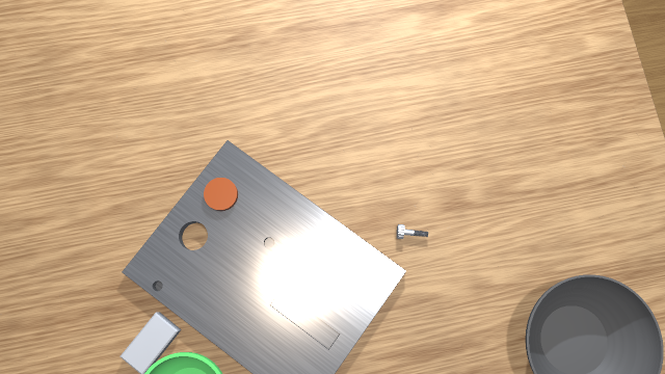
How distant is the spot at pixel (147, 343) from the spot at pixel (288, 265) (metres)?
0.148 m.
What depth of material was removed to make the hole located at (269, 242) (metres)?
0.007 m.
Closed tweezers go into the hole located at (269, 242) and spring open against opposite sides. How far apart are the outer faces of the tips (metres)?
0.011 m.
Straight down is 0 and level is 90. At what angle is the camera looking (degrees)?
10 deg.
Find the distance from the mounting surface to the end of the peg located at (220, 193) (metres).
0.008 m.
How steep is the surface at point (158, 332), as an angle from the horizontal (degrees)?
0 deg.
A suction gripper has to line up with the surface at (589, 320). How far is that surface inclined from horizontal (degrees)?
0 deg.
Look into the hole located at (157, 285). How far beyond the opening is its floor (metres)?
0.010 m.
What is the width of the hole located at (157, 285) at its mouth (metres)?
0.010 m.
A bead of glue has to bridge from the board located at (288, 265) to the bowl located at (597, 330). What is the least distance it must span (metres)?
0.117 m.
